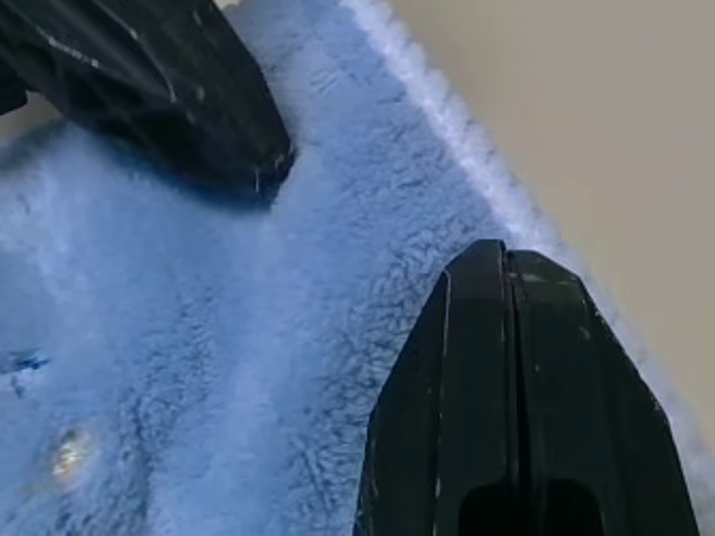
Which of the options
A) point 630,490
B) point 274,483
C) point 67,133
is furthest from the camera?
point 67,133

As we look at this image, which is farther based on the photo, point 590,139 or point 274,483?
point 590,139

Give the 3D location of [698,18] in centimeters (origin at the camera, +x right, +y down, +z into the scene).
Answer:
(10.1, -7.4, 23.7)

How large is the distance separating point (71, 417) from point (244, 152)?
0.05m

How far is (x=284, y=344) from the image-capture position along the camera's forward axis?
0.14 meters

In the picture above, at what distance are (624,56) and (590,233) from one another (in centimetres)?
7.3

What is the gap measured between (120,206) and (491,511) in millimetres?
108

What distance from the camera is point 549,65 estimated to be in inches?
8.97

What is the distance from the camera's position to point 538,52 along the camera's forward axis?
23.3cm

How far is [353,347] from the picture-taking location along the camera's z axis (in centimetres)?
13.6

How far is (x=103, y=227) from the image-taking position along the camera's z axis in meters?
0.16

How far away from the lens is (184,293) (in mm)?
151

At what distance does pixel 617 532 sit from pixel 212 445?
0.08 meters

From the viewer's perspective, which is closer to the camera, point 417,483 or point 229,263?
point 417,483

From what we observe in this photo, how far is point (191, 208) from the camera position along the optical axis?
0.525ft

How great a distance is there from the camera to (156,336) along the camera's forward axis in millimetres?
148

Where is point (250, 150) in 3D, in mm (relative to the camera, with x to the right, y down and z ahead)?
(-19, -21, 152)

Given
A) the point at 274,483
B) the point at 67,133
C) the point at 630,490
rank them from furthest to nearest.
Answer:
1. the point at 67,133
2. the point at 274,483
3. the point at 630,490

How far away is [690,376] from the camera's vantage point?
0.15m

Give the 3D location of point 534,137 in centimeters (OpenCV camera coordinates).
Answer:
(4.4, -3.3, 20.7)

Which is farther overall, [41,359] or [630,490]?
[41,359]

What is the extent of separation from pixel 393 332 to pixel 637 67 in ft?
0.43
